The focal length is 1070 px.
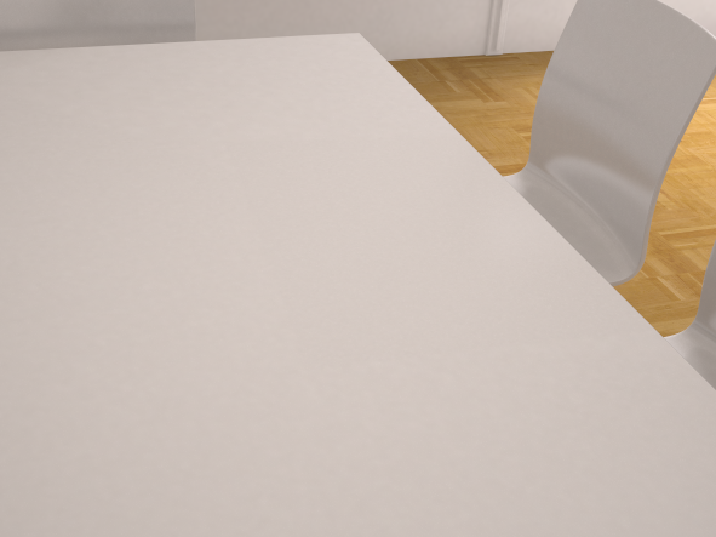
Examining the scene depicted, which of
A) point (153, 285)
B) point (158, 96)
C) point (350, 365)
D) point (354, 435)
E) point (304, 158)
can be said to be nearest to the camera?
point (354, 435)

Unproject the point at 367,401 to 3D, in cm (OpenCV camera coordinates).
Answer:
(1, 16, 131)

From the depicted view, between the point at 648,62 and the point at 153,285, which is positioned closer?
the point at 153,285

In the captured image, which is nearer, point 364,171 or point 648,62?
point 364,171

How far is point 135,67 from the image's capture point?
2.20 m

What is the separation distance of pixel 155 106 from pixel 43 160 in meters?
0.30

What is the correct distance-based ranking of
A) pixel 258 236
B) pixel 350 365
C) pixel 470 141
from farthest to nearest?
pixel 470 141
pixel 258 236
pixel 350 365

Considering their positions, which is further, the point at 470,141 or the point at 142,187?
the point at 470,141

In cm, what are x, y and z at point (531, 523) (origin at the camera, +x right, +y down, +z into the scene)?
(18, 27, 115)

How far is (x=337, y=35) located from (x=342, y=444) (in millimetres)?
1414

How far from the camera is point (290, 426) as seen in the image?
1.26 metres

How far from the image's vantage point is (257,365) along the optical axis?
135 centimetres

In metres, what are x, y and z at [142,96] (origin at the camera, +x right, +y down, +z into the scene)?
(-0.42, -0.33, 2.07)

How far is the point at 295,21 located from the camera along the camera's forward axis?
4170mm

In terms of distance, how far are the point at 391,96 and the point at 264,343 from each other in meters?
0.90

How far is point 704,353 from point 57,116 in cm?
124

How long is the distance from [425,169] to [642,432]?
72cm

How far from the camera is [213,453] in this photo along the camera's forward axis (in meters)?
1.21

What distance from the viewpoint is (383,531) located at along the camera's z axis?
44.3 inches

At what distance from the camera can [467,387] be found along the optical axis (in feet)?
4.41

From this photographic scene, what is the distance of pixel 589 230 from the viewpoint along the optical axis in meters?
2.27

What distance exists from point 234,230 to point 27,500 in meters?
0.61

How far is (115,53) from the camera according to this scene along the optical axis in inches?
88.8
